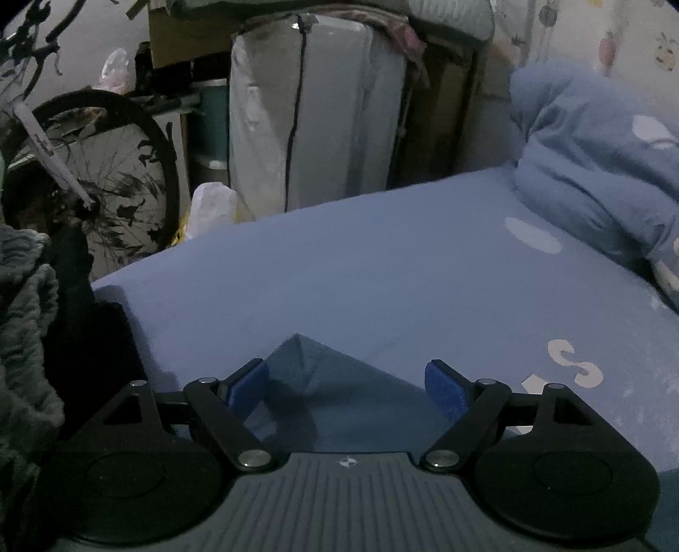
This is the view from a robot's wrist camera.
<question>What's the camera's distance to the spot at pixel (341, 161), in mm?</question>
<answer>roughly 681 millimetres</answer>
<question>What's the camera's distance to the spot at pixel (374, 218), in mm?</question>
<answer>roughly 340 millimetres</answer>
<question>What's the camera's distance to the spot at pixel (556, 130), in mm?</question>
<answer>roughly 429 millimetres</answer>
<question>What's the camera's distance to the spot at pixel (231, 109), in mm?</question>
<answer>roughly 733 millimetres</answer>
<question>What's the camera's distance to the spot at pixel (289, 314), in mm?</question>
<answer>roughly 211 millimetres</answer>
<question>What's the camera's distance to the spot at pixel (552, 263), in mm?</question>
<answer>roughly 326 millimetres</answer>
